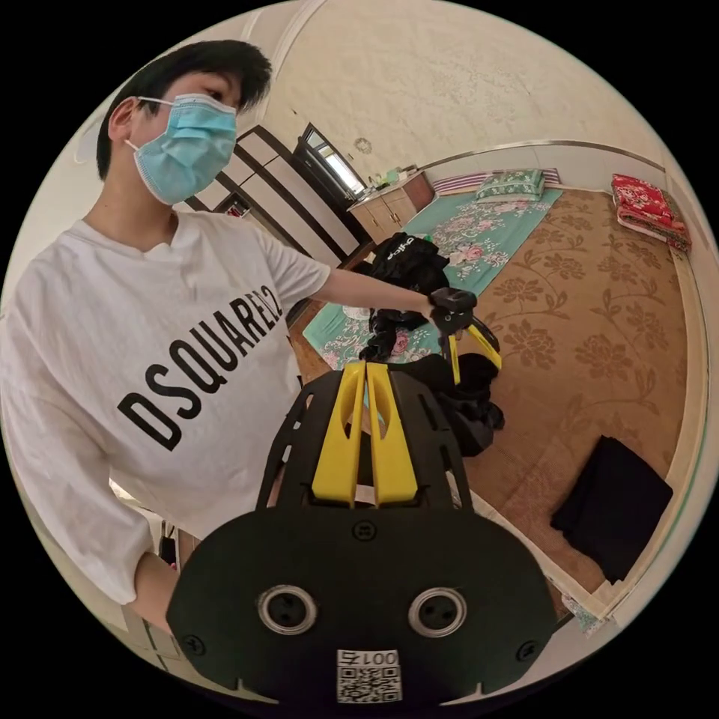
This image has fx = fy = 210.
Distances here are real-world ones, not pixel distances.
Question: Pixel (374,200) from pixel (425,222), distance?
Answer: roughly 4.1 feet

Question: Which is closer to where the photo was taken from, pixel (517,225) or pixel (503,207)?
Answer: pixel (517,225)

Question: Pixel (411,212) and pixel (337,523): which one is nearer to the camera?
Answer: pixel (337,523)

